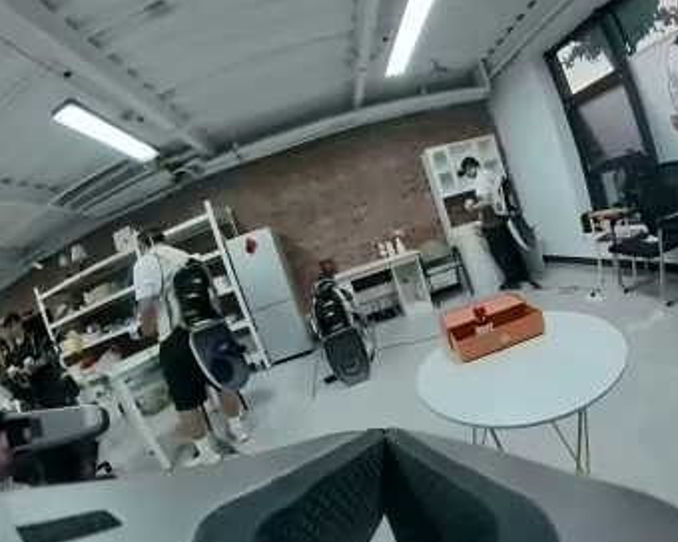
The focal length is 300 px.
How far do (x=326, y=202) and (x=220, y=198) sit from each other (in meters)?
1.427

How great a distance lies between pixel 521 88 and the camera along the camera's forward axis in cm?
294.3

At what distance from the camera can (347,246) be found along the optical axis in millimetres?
3931

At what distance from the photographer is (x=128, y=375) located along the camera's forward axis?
5.911ft

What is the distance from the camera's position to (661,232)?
1.345m

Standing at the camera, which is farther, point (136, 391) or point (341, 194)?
point (341, 194)

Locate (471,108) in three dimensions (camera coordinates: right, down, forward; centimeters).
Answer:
(183.4, -236.8, 376.7)

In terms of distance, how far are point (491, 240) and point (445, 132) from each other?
1778 millimetres

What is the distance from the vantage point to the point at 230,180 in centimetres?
394.7

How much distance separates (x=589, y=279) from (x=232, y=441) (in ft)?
11.117

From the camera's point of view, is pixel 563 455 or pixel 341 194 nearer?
pixel 563 455

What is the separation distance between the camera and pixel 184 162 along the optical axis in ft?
11.821

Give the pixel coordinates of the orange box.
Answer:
(493,327)

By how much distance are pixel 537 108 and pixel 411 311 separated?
2.885m

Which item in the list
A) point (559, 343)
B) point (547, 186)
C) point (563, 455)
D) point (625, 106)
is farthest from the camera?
point (547, 186)

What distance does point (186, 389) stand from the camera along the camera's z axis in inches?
68.87

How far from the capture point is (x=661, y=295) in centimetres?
139.9

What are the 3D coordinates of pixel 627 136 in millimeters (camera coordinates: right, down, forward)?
(2778, -1397, 2039)

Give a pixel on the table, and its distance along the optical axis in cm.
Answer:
[527,373], 53.2 cm
